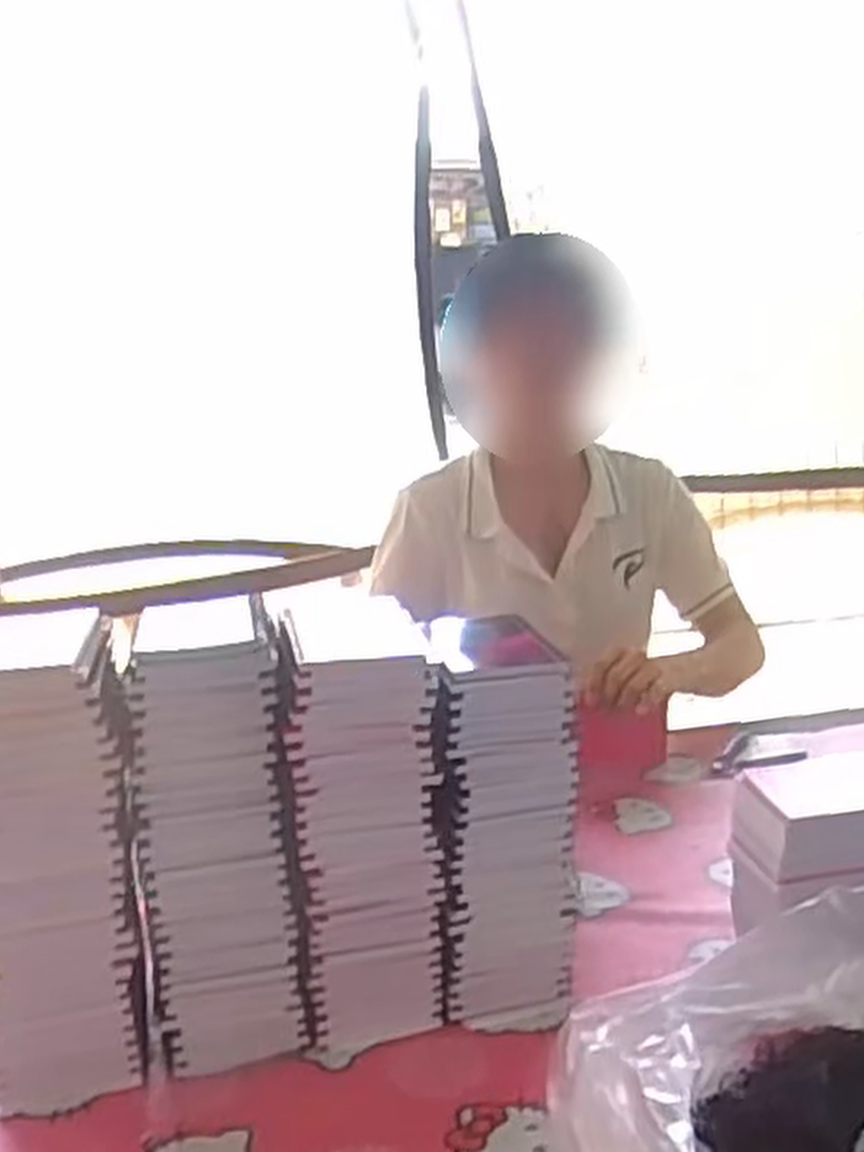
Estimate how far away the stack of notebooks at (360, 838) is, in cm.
80.5
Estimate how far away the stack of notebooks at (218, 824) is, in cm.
79.0
